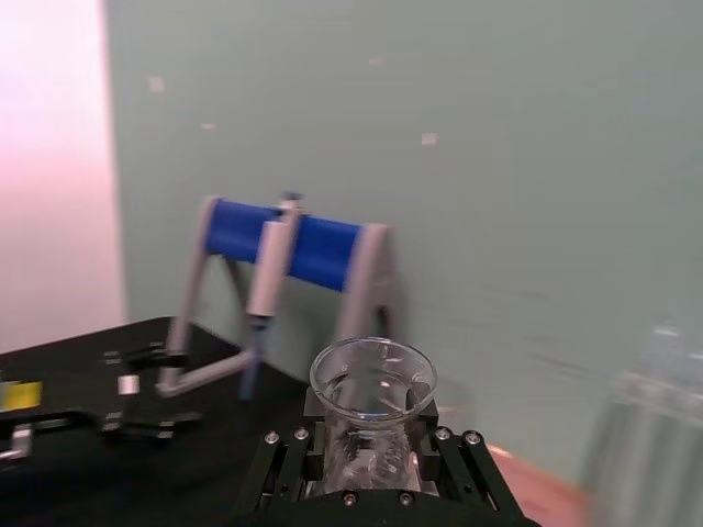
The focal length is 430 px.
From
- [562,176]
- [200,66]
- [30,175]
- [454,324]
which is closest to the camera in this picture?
[562,176]

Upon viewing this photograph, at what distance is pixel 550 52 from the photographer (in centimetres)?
37.1

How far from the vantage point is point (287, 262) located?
467mm

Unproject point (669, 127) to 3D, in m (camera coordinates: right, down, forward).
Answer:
(0.243, -0.103, 0.325)

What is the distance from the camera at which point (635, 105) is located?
1.104 feet

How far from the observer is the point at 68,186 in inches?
36.80

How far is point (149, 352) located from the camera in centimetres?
41.6

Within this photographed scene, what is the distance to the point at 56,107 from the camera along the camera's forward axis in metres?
0.888

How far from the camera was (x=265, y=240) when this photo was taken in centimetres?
46.3

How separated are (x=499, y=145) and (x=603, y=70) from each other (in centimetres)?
10.0

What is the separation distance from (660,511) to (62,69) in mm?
1168

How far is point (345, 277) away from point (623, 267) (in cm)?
24.3

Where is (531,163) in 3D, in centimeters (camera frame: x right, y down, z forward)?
(16.7, -9.2, 39.5)

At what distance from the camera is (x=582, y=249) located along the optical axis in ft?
1.236

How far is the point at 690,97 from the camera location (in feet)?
1.032

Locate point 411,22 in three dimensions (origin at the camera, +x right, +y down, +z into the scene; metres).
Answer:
(0.066, -0.255, 0.453)

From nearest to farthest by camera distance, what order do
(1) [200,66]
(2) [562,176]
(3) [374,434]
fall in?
1. (3) [374,434]
2. (2) [562,176]
3. (1) [200,66]

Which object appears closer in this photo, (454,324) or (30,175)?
(454,324)

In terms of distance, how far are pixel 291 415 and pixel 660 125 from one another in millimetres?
498

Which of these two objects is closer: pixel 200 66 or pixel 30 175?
pixel 200 66

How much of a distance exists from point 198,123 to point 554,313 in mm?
632

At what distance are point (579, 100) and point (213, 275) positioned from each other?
24.71 inches
